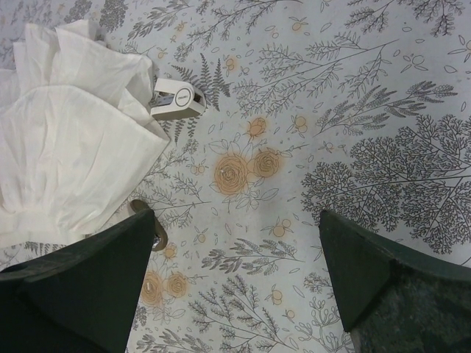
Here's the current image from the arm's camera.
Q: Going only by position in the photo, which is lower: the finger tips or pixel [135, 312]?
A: pixel [135, 312]
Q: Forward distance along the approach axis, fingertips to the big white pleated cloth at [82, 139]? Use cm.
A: 18.7 centimetres
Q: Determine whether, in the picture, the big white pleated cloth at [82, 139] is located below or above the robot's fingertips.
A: above
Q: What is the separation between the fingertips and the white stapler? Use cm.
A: 19.8 centimetres
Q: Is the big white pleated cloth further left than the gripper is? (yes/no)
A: yes
